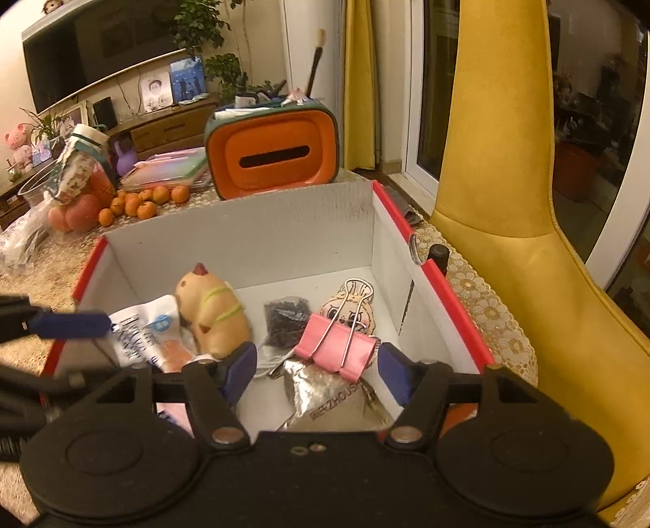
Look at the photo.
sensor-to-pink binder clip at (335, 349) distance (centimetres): 20
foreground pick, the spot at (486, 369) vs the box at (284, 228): spot at (486, 369)
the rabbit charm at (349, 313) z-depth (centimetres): 25
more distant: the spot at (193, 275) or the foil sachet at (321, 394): spot at (193, 275)
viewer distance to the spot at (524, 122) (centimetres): 26
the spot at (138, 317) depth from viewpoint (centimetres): 22
